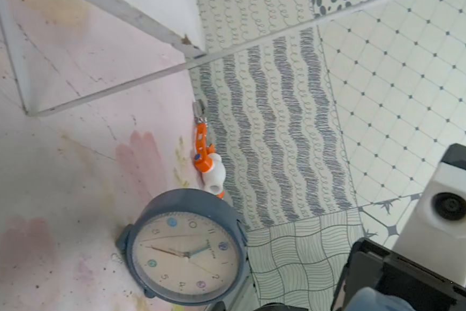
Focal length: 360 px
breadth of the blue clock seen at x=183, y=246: 5.2 in
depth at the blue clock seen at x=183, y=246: 14.9 in
